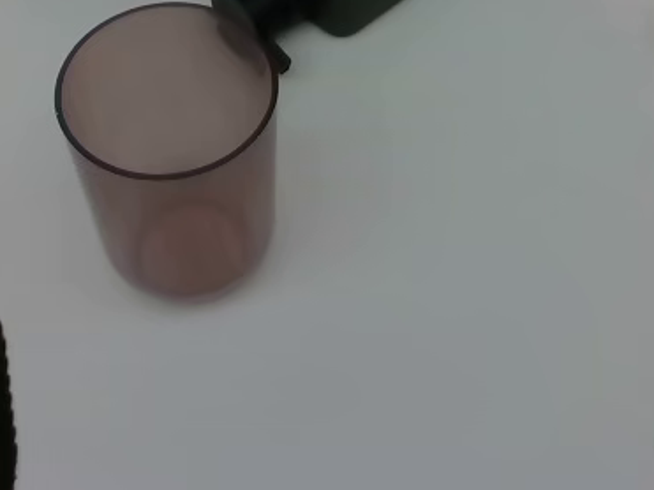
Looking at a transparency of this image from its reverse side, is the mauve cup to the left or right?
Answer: Right.
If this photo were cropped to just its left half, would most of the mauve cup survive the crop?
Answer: Yes.
